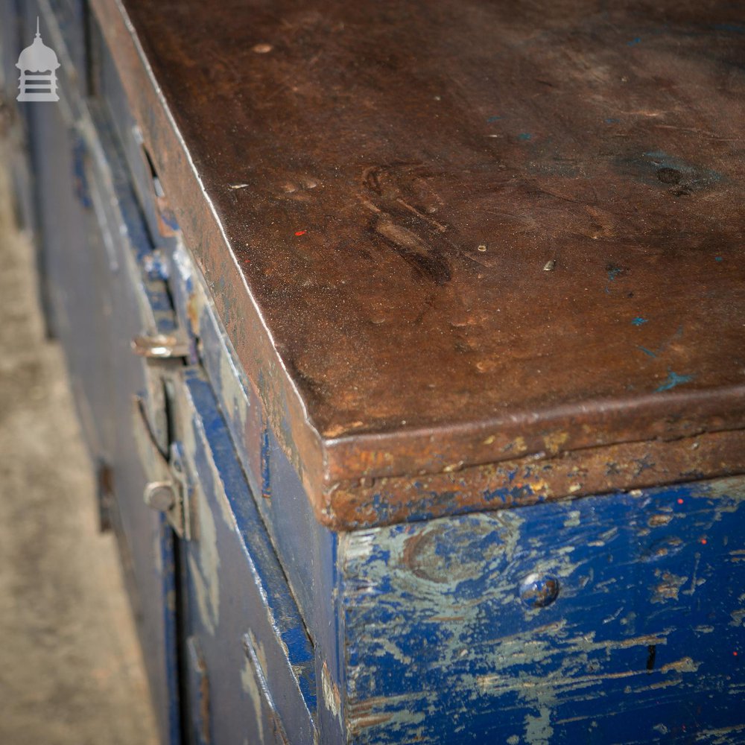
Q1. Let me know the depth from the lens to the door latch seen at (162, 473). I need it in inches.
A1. Estimated at 35.0 inches.

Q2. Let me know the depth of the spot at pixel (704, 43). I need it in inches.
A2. Estimated at 31.6 inches.

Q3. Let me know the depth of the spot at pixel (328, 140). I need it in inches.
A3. Estimated at 27.7 inches.

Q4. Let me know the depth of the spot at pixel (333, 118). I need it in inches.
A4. Estimated at 28.4 inches.

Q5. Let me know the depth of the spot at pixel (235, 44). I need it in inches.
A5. Estimated at 30.8 inches.

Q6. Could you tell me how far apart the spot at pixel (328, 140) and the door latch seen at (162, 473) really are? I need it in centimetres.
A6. Best guess: 26.8 centimetres.

